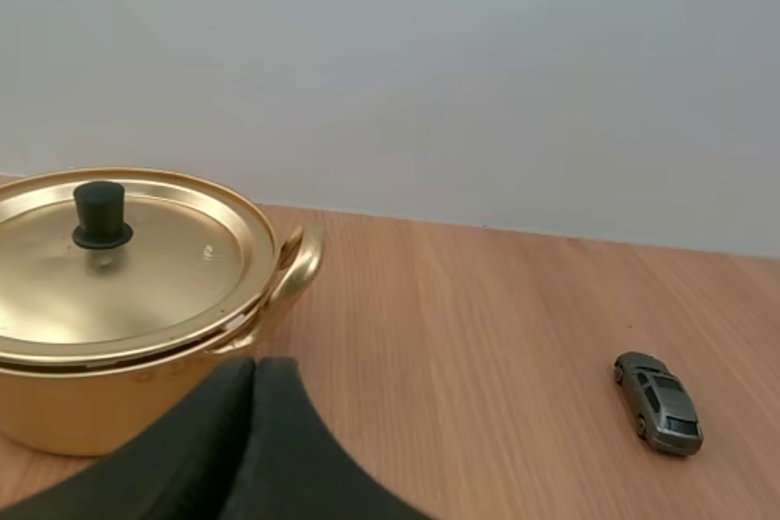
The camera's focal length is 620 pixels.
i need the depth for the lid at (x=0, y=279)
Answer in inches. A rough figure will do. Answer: 10 inches
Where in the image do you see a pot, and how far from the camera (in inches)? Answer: (x=70, y=410), 10 inches
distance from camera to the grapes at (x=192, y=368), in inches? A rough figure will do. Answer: not visible
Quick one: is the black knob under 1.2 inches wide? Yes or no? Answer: yes
